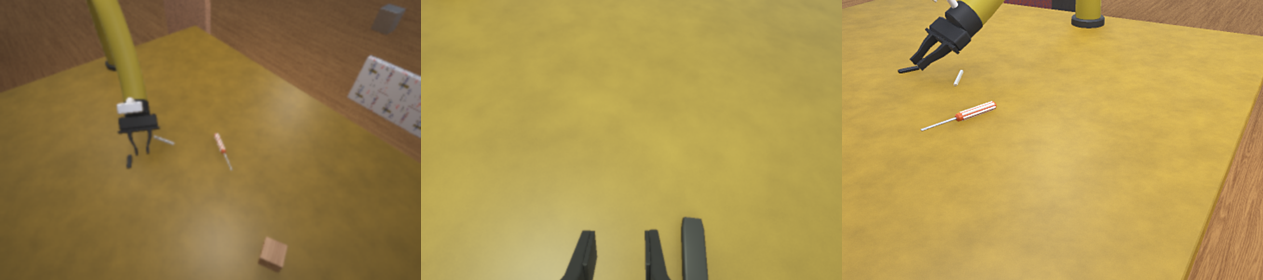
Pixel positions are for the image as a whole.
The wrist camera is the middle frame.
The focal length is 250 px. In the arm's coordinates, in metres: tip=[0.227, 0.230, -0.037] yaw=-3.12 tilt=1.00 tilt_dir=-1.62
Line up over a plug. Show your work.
Plug: pixel (694, 262)
Going straight down, the gripper lands at: (618, 253)
Offset right in the image ≈ 0.041 m
Offset up in the image ≈ -0.005 m
Image right, in the arm's axes = (cos(yaw), sin(yaw)) = (cos(-3.12), sin(-3.12)) = (-1.000, -0.022)
Image up, in the arm's axes = (-sin(yaw), cos(yaw)) = (0.022, -1.000)
Move = offset right × image right + offset up × image up = 0.041 × (-1.000, -0.022) + (-0.005) × (0.022, -1.000) = (-0.041, 0.004) m
Goal = tip + move = (0.227, 0.230) + (-0.041, 0.004) = (0.186, 0.234) m
Distance to move = √((-0.041)² + 0.004²) = 0.041 m
Already lined up (within 0.02 m)? 0.041 ≥ 0.02, so no
